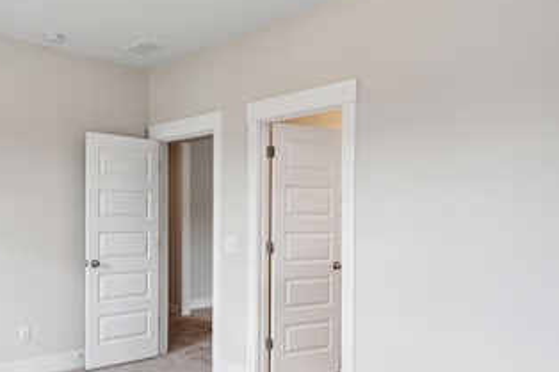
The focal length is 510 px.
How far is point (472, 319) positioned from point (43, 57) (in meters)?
3.70

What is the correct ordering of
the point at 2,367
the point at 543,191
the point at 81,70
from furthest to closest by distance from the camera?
1. the point at 81,70
2. the point at 2,367
3. the point at 543,191

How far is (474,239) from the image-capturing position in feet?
10.1

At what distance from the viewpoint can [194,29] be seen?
4001 mm

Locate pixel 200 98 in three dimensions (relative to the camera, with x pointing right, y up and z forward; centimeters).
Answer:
(-73, 76, 449)

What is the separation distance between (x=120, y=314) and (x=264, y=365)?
4.55 ft

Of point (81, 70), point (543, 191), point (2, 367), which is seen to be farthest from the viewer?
point (81, 70)

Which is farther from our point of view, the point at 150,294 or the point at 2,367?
the point at 150,294

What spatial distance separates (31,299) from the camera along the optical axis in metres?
3.86

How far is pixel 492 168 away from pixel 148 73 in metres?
3.24

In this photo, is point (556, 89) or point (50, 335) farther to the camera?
point (50, 335)

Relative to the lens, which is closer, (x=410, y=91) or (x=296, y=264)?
(x=410, y=91)

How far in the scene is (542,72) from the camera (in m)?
2.94

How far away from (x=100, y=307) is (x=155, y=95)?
2104mm

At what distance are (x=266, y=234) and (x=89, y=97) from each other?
2040 millimetres

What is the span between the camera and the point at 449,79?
3.22m

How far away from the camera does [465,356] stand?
3051 millimetres

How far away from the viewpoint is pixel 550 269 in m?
2.85

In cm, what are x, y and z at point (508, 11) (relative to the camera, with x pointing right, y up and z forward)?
(113, 89, 305)

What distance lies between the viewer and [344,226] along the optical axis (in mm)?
3560

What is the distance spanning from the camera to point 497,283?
2983mm

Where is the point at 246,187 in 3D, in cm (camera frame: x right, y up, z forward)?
(-30, -2, 410)

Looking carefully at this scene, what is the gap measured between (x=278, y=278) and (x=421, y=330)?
3.89ft
